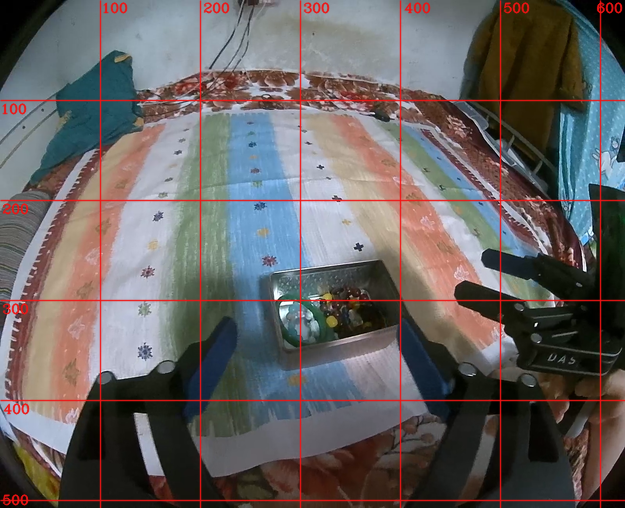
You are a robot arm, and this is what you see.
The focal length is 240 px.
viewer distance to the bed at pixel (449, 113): 914 mm
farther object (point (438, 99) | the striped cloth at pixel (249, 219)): point (438, 99)
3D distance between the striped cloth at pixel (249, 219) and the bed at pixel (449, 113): 1151 mm
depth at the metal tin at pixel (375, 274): 301 mm
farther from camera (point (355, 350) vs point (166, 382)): point (355, 350)
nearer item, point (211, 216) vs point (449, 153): point (211, 216)
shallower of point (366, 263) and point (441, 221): point (366, 263)
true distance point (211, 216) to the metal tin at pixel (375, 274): 276 mm
